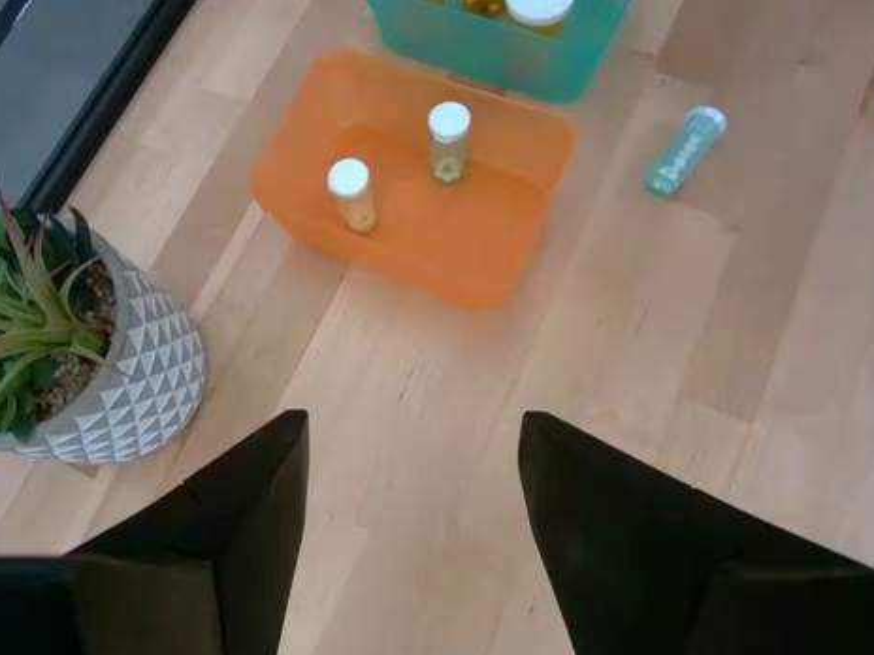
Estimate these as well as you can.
Swiping on a touchscreen showing this image from the potted plant straight over to the white cap near (x=451, y=113), would the swipe go left or right?
Right.
Seen through the front of a slide of this image, which side holds the potted plant, right or left?
Left.
If the picture were flipped upside down, would the potted plant be below the white cap near (x=451, y=113)?
No.
